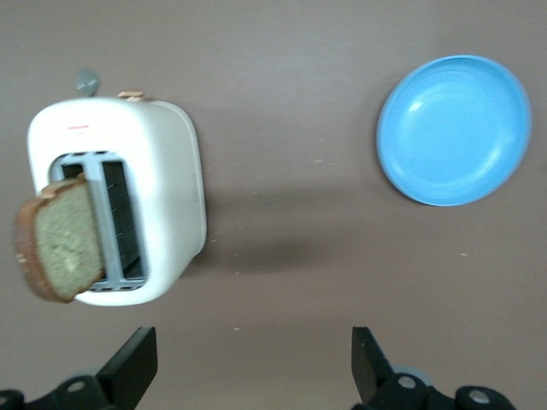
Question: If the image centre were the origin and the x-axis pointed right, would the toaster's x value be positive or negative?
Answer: negative

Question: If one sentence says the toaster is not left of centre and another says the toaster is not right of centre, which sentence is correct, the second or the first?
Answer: the second

